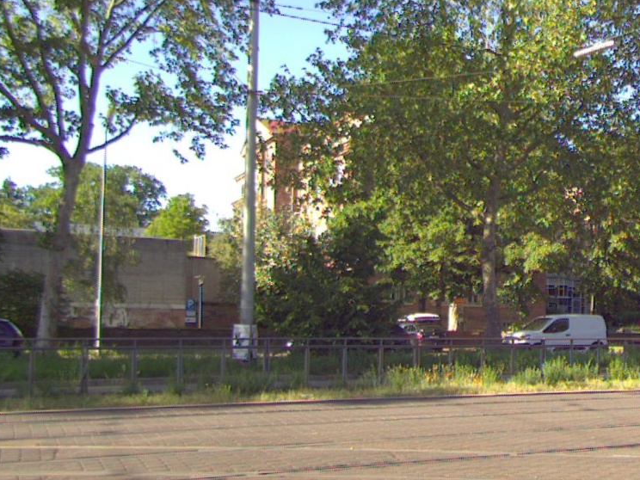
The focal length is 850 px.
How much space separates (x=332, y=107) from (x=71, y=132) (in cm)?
744

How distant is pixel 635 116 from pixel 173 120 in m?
18.9

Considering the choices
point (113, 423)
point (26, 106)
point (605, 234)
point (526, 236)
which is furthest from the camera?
point (605, 234)

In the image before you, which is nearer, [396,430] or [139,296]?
[396,430]

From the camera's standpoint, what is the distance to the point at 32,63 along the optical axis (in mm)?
24227

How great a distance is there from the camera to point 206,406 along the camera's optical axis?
12032 mm

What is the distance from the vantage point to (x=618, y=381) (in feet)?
50.4

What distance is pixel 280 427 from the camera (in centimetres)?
978

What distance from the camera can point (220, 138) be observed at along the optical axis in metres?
31.4

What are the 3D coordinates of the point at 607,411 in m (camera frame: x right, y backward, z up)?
(3.89, -10.98, -2.25)

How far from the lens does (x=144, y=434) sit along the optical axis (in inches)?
373

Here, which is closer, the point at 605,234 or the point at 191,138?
the point at 191,138

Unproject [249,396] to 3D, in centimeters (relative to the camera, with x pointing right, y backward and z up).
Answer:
(-102, -1310, -226)

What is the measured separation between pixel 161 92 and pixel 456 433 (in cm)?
2288

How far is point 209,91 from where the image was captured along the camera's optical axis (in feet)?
99.2

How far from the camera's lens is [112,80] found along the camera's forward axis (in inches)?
1128

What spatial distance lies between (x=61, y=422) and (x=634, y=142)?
26.4m

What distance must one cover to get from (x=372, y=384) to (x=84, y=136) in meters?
14.9

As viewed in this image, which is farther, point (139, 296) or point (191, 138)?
point (139, 296)

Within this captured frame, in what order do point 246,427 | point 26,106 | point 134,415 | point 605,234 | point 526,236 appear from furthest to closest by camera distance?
point 605,234
point 526,236
point 26,106
point 134,415
point 246,427

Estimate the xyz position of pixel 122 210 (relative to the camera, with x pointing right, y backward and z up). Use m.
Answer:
(-11.19, -53.31, 1.59)

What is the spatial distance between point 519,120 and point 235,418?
19968 millimetres

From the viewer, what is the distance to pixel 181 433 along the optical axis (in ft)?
31.0
